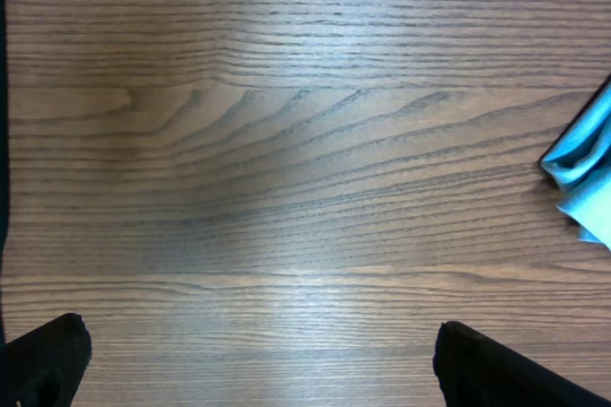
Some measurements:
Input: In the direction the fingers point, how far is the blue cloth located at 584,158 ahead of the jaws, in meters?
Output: 0.153
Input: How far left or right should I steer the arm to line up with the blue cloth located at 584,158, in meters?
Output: 0.208 right
